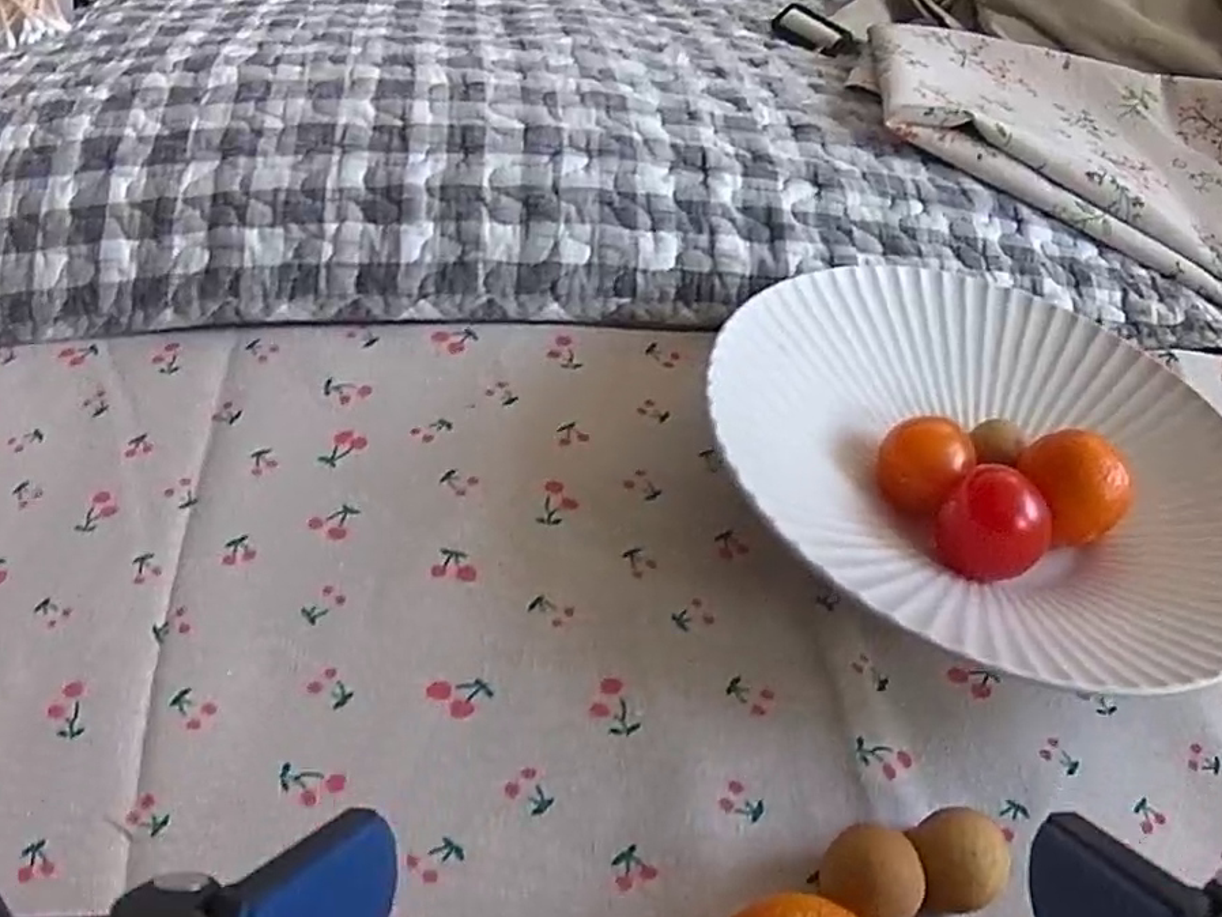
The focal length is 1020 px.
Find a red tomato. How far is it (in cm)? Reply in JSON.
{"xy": [994, 524], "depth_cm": 31.4}
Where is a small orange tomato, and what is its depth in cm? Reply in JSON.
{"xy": [926, 457], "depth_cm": 33.3}
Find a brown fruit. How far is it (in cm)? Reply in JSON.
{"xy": [872, 868], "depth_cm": 23.3}
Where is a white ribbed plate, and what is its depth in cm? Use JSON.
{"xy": [828, 358], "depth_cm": 36.8}
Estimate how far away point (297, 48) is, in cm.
40.9
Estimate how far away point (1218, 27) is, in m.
0.62
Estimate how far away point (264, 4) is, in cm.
47.5
